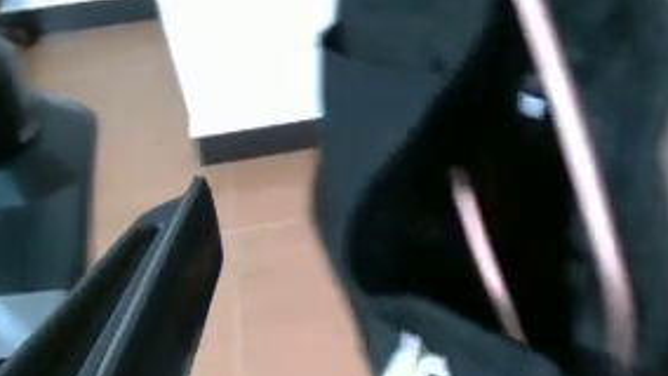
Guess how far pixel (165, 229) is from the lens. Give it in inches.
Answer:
Maybe 6.0 inches.
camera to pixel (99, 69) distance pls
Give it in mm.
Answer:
It's roughly 2376 millimeters from the lens.
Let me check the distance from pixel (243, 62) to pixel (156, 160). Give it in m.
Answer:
The distance is about 0.381 meters.
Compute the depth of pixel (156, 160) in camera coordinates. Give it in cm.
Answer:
200.7 centimeters.
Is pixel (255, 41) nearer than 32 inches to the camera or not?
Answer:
no
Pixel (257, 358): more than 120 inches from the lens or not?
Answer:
no
